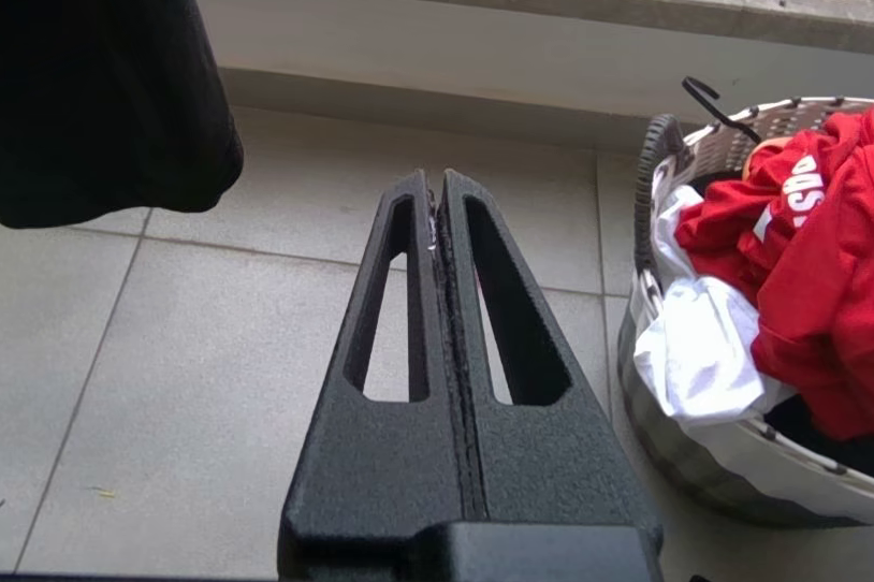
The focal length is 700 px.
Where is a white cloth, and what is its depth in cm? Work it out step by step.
Location: (694, 361)
Endpoints: (636, 341), (738, 292)
Apparent size = sqrt((738 - 636)^2 + (341 - 292)^2) = 113 px
Physical size ≈ 7.9 cm
Depth = focal length * physical size / apparent size = 700 * 7.9 / 113 = 48.9 cm
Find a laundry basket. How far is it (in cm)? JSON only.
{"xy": [737, 465], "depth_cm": 53.7}
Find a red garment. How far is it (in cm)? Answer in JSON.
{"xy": [865, 275], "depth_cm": 43.1}
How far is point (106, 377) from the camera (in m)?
0.819
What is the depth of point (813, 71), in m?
0.850
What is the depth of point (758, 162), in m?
0.548
